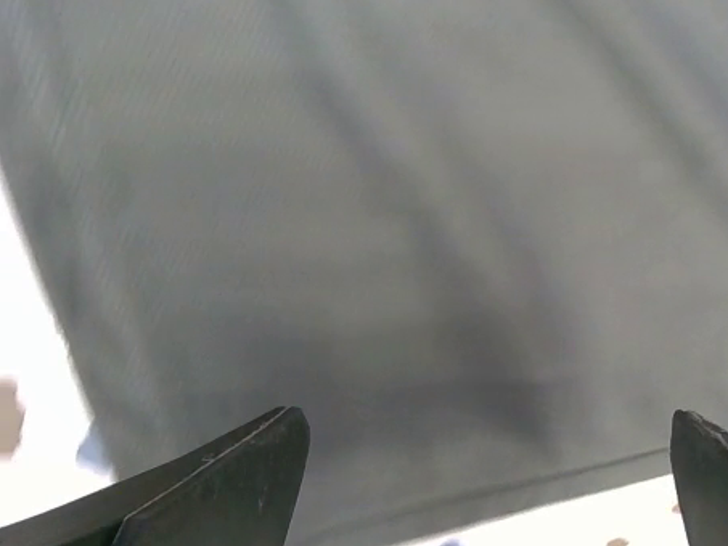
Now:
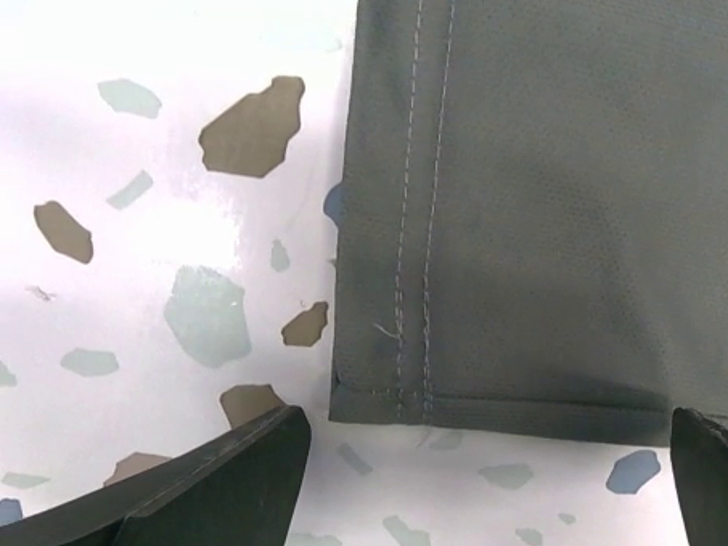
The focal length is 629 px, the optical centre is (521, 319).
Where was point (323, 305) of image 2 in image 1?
hidden
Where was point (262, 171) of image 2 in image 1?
[7, 454]
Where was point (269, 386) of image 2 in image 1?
out of view
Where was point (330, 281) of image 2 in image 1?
hidden
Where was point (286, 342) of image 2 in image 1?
out of view
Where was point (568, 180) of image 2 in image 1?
[284, 367]
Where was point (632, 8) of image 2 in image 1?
[280, 219]
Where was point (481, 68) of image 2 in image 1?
[167, 310]
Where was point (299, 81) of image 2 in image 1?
[9, 375]
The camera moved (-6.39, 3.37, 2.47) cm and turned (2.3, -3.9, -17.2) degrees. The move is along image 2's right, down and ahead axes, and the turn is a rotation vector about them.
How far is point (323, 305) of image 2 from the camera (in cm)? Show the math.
Match in image 1: hidden, so can't triangulate
Depth by eye ≈ 14.3 cm
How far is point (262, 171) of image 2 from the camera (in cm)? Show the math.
Match in image 1: (7, 454)
Lens distortion: too large to triangulate
Depth by eye ≈ 13.2 cm
